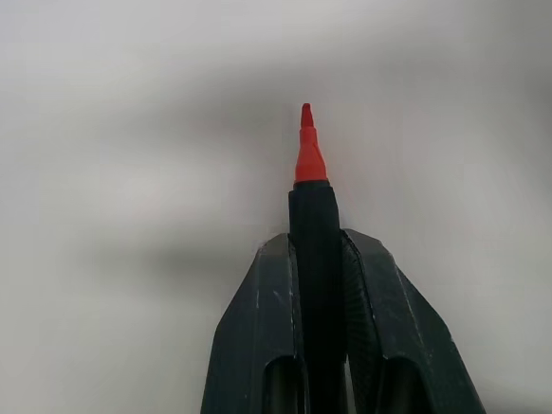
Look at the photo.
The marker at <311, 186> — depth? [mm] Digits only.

96

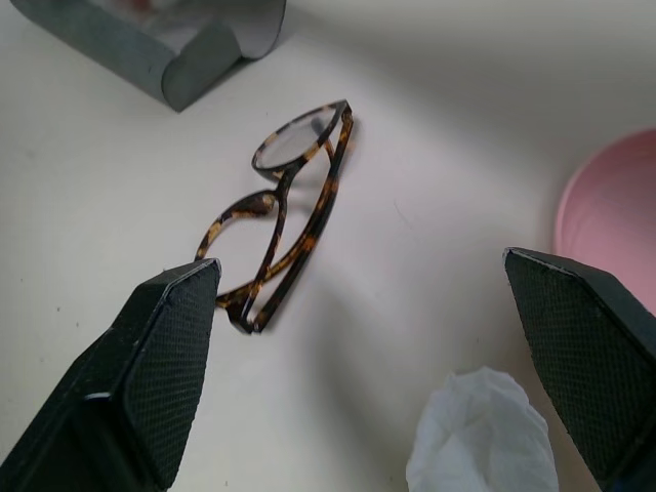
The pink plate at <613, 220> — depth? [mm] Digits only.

186

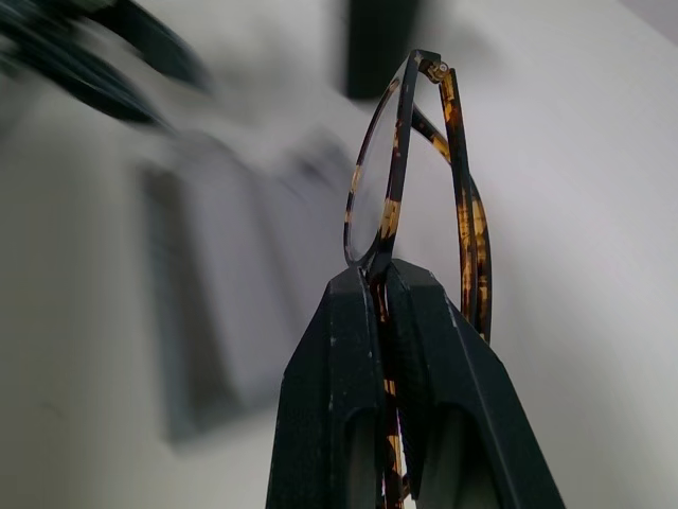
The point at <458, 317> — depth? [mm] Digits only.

70

